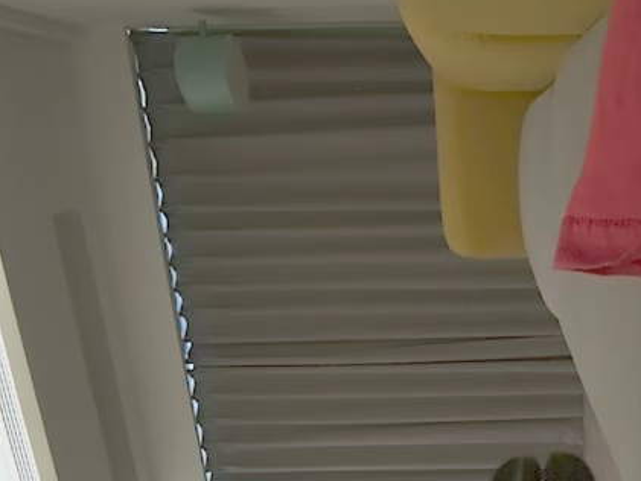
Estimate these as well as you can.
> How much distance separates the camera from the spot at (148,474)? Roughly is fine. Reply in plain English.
Its depth is about 4.1 m.
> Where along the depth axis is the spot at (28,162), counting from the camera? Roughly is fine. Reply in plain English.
3.6 m.
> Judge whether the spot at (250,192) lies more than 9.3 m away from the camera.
nope
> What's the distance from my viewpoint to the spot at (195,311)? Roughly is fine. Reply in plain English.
4.0 m from the camera.
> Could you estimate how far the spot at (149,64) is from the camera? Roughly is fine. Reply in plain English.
Approximately 3.9 m.
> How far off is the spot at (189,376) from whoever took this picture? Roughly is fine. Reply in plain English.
Roughly 4.1 m.
